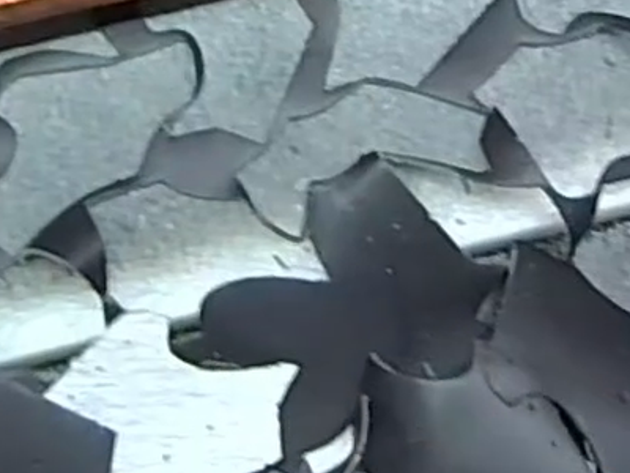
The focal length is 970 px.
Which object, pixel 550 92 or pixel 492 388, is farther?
pixel 550 92

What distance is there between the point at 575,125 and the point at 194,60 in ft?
0.689

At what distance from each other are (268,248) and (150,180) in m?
0.072

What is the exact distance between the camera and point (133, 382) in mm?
494

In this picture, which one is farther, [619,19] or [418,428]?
[619,19]

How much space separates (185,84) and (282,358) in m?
0.156

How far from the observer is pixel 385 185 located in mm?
497

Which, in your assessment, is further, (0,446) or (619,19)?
(619,19)

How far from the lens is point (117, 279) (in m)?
0.493

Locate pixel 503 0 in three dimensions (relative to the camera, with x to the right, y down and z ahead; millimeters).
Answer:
(105, -132, 540)

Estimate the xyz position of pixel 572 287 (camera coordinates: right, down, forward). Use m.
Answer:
(0.139, 0.028, 0.519)

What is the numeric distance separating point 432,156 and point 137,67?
165mm

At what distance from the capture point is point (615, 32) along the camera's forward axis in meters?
0.534

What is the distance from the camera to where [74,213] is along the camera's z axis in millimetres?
498

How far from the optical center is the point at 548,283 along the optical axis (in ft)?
1.695

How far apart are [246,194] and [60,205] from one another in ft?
0.313

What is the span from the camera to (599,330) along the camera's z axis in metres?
0.507

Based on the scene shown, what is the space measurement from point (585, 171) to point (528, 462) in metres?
0.160

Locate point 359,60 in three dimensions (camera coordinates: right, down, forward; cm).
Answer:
(2.5, -9.6, 53.1)

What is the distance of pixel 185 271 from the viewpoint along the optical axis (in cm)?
49.9

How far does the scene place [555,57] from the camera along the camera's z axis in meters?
0.533
